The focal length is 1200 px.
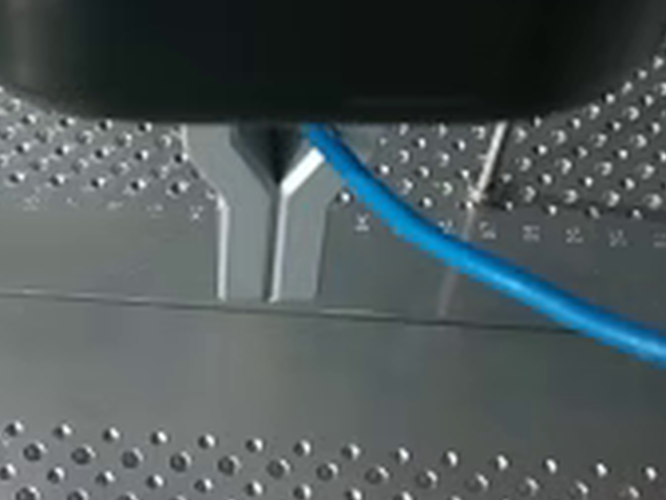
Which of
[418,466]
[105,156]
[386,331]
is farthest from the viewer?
[105,156]

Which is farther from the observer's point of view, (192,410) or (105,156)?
(105,156)

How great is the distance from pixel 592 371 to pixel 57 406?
0.232 meters

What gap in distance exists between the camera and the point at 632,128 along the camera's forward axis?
2.108 feet

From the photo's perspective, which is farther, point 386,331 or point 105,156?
point 105,156

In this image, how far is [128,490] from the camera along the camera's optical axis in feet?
1.571

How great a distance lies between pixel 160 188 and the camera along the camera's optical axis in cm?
58.1

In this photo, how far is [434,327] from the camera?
21.61 inches

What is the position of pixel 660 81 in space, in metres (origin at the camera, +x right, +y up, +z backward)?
(0.172, 0.090, -0.669)

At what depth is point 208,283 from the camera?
548 millimetres

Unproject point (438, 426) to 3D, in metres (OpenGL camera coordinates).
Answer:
(0.043, -0.074, -0.517)

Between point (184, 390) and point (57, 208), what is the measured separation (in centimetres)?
11.8

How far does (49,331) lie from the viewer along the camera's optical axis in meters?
0.522

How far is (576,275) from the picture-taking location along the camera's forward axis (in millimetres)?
577

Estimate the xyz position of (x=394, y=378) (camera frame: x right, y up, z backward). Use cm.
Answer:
(2.6, -5.6, -52.9)

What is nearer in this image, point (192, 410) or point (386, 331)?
point (192, 410)

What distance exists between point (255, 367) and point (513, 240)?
0.145m

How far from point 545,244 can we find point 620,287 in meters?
0.039

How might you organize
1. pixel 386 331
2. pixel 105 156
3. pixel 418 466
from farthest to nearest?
1. pixel 105 156
2. pixel 386 331
3. pixel 418 466

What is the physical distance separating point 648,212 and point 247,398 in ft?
0.739

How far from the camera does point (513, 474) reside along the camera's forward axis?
50.7cm

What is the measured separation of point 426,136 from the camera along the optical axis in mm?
623
